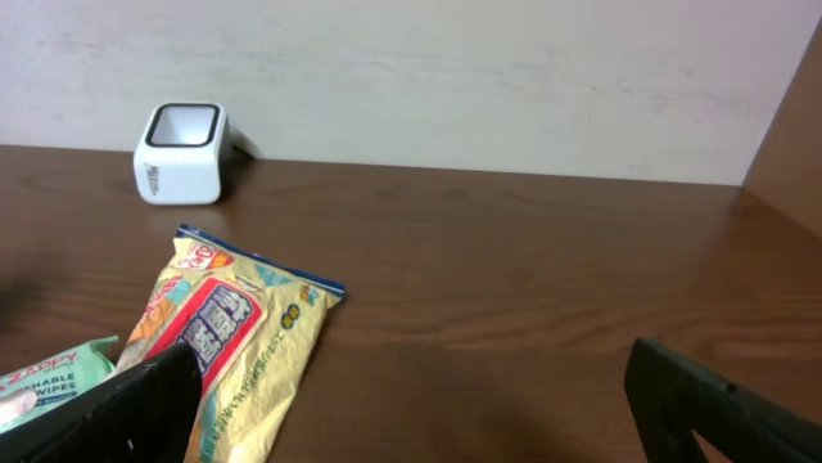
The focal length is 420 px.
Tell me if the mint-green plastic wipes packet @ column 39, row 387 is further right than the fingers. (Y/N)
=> N
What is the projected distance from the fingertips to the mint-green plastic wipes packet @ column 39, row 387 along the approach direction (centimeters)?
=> 9.8 centimetres
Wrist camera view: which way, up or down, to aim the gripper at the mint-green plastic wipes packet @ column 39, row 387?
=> Down
